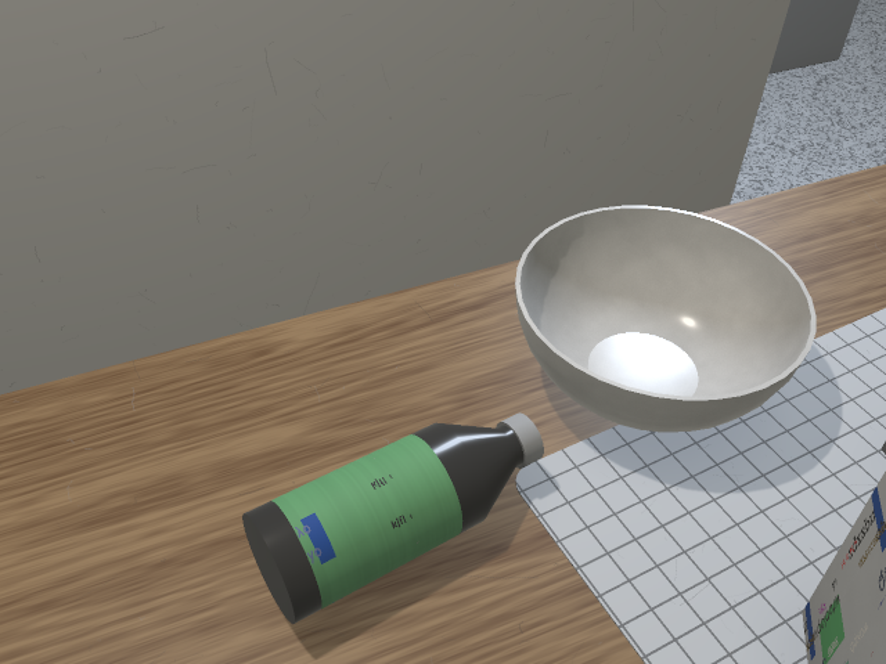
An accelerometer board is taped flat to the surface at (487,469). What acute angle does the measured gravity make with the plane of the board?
38°
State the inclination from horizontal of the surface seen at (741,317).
53°
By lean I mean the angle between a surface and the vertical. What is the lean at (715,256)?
18°
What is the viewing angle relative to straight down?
47°
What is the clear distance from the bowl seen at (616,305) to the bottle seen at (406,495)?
0.03 meters
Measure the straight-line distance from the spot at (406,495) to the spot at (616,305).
0.25 meters
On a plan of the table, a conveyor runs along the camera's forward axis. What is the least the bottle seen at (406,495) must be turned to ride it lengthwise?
56°
